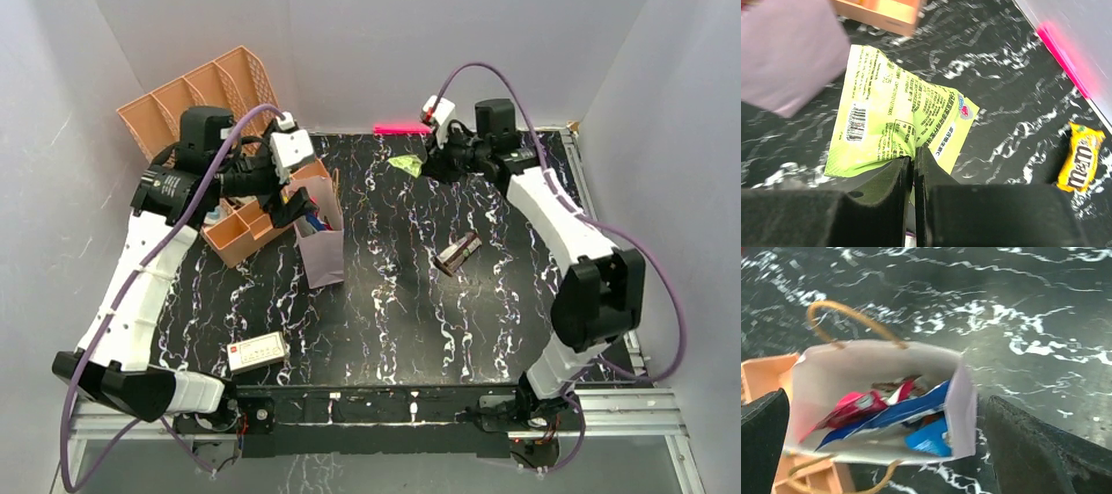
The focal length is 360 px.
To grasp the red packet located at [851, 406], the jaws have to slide left.
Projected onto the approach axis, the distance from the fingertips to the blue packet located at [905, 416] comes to eight centimetres.
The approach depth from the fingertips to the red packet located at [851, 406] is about nine centimetres.
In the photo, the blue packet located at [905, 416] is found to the right of the gripper.
